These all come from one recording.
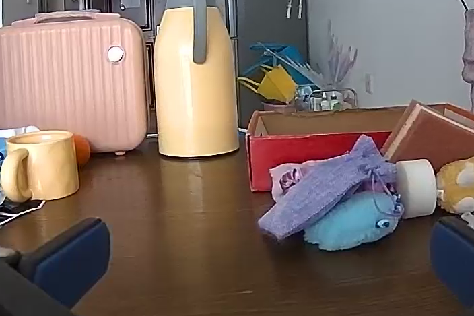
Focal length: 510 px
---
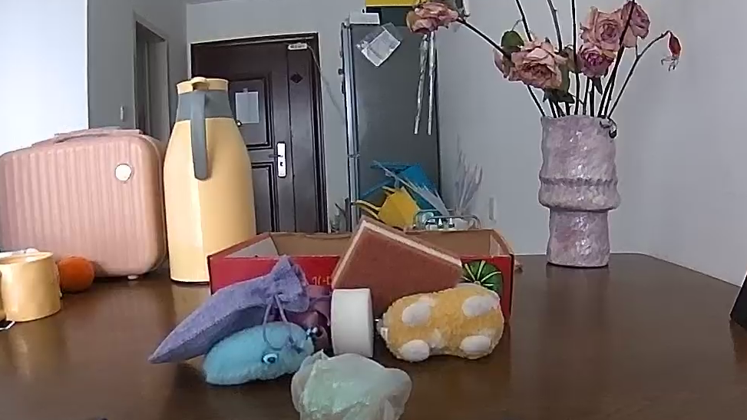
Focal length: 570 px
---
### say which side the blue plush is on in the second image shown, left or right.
left

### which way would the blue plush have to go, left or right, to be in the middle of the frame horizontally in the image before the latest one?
left

